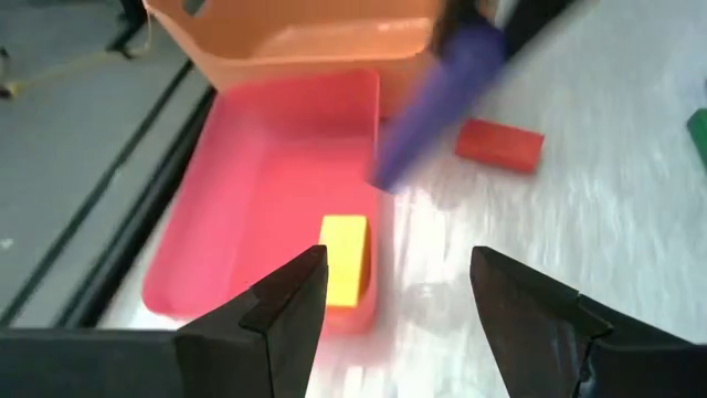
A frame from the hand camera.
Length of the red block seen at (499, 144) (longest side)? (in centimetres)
about 6.0cm
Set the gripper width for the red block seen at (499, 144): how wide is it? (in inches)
about 1.3in
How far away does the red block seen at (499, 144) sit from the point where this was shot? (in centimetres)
about 26.8cm
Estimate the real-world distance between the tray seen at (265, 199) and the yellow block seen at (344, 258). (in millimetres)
about 124mm
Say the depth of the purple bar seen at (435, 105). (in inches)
about 4.5in
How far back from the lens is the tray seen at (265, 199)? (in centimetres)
about 29.3cm
